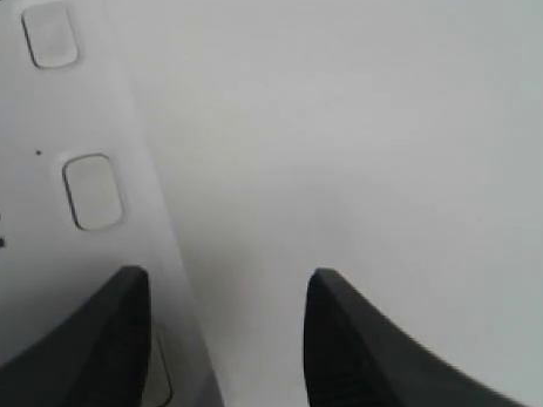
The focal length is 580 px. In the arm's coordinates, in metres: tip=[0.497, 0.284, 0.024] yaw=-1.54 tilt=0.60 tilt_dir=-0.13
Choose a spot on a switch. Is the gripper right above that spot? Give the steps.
Switch: at (157, 372)
Going straight down, the gripper lands at: (207, 334)
Offset right in the picture ~ -0.013 m
Offset up in the picture ~ -0.008 m
Picture right, in the arm's axes = (cos(yaw), sin(yaw)) = (cos(-1.54), sin(-1.54)) = (0.031, -1.000)
Picture up, in the arm's axes = (-sin(yaw), cos(yaw)) = (1.000, 0.031)
Move = offset right * picture right + offset up * picture up = -0.013 * (0.031, -1.000) + (-0.008) * (1.000, 0.031) = (-0.008, 0.013) m
Target = tip + move = (0.497, 0.284) + (-0.008, 0.013) = (0.489, 0.297) m
Distance to move = sqrt((-0.008)**2 + 0.013**2) = 0.015 m
Lined up (within 0.02 m)? 0.015 < 0.02, so yes
